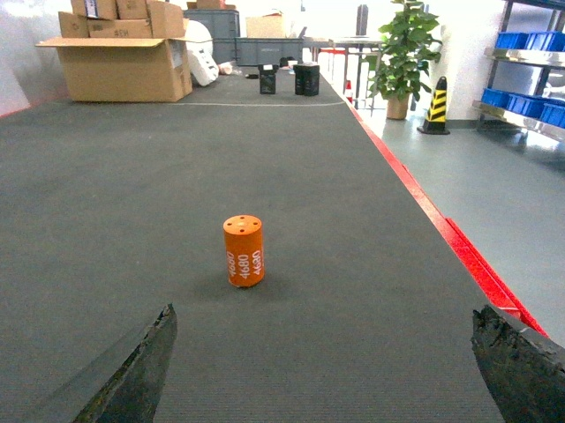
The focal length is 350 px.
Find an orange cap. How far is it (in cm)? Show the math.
Position in the image: (244, 250)
Endpoints: (242, 215), (246, 287)
Span in the image = √((246 - 242)² + (287 - 215)²) = 72 px
Actual span ≈ 8.7 cm
Distance = focal length · actual span / span in the image = 350 · 8.7 / 72 = 42.3 cm
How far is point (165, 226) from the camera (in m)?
0.56
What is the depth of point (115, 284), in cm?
43.5
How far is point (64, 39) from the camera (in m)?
1.35
